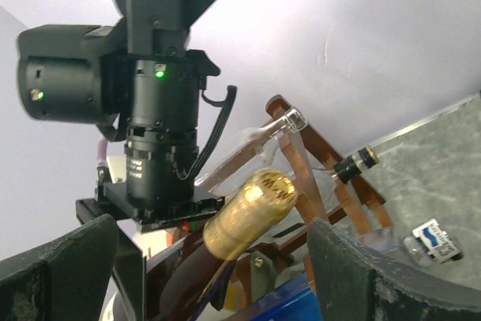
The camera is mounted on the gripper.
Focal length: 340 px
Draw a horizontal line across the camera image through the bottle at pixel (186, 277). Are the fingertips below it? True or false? False.
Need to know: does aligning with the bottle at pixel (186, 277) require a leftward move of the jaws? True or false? True.
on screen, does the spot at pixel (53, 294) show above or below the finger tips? Below.
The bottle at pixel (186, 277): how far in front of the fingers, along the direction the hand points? 2.0cm.
